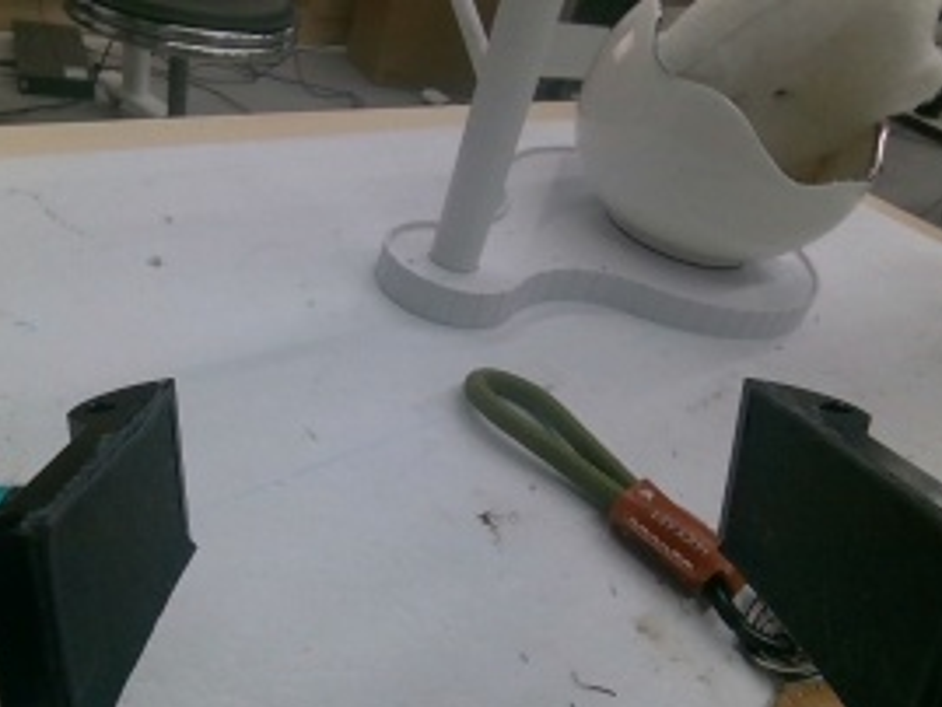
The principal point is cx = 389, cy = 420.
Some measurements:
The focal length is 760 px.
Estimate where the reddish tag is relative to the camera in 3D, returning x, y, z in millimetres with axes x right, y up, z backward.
(76, -31, -213)
